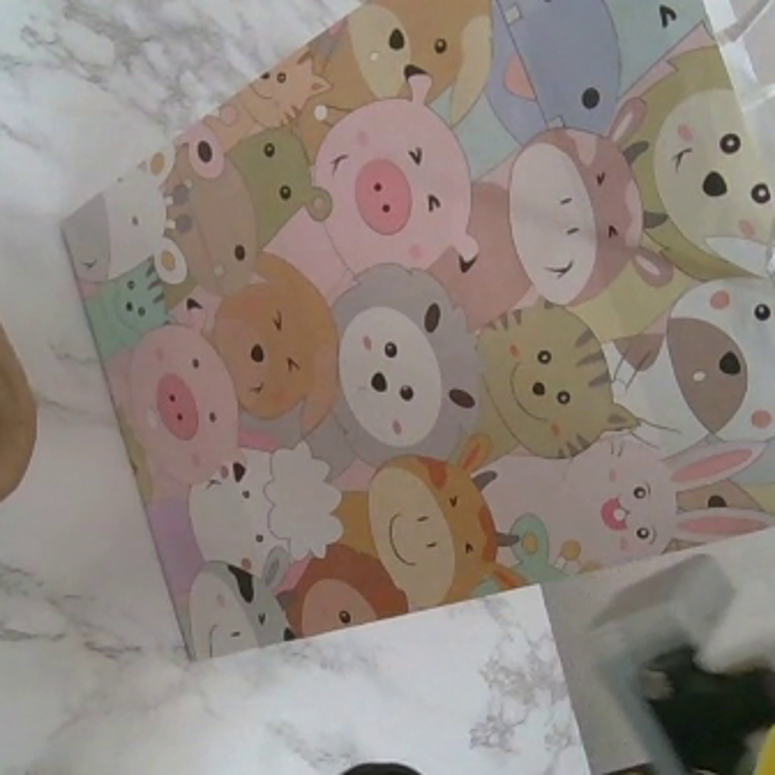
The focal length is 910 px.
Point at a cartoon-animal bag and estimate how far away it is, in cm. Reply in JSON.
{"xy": [446, 335], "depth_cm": 31.3}
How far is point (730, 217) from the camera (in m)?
0.255
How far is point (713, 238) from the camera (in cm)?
25.9
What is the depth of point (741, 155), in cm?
25.1
